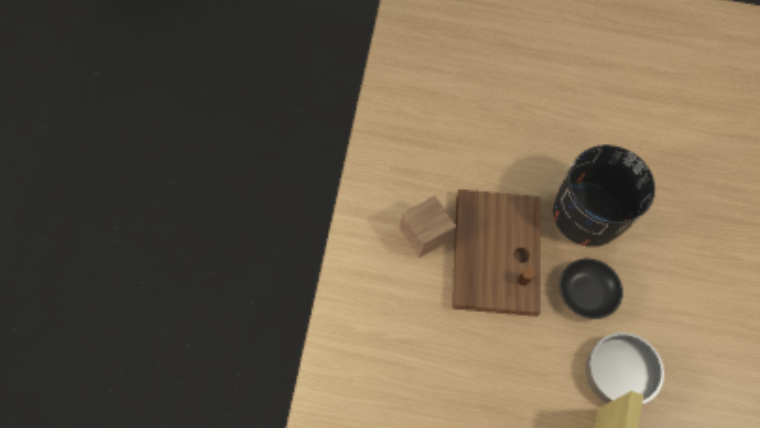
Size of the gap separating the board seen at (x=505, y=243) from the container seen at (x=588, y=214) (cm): 2.0
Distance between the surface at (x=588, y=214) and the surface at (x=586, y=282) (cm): 11.2
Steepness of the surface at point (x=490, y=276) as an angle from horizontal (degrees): 0
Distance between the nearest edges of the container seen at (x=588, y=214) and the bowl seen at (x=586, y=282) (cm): 2.3
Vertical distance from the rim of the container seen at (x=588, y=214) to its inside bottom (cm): 9.7
